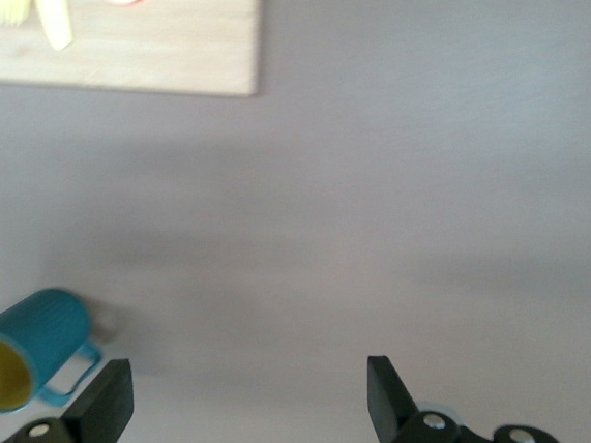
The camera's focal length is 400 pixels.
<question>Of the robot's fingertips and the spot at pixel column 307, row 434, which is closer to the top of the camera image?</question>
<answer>The robot's fingertips</answer>
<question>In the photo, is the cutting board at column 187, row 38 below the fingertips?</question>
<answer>No</answer>
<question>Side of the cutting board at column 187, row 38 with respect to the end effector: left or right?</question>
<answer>Left</answer>
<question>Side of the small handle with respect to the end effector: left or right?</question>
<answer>Left</answer>
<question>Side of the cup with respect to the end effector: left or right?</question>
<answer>Left</answer>
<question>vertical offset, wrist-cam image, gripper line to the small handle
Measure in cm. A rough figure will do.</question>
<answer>Down: 15 cm</answer>
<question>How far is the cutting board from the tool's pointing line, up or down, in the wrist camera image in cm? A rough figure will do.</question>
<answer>Up: 19 cm</answer>
